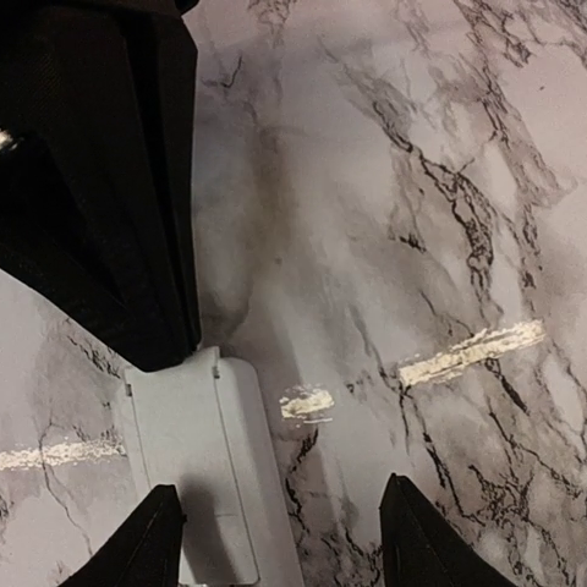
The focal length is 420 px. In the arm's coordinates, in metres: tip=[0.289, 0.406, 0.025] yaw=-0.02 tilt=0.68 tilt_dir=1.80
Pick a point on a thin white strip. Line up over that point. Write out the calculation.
Thin white strip: pixel (446, 366)
Going straight down, the gripper lands at: (285, 496)
Offset right in the picture ≈ 0.043 m
Offset up in the picture ≈ 0.033 m
Picture right, in the arm's axes = (cos(yaw), sin(yaw)) = (cos(-0.02), sin(-0.02)) = (1.000, -0.020)
Picture up, in the arm's axes = (-sin(yaw), cos(yaw)) = (0.020, 1.000)
Move = offset right × picture right + offset up × picture up = 0.043 × (1.000, -0.020) + 0.033 × (0.020, 1.000) = (0.044, 0.032) m
New position = tip + move = (0.289, 0.406) + (0.044, 0.032) = (0.333, 0.438) m
Length of the move = √(0.044² + 0.032²) = 0.054 m
Lined up before moving (within 0.02 m)? 0.054 ≥ 0.02, so no
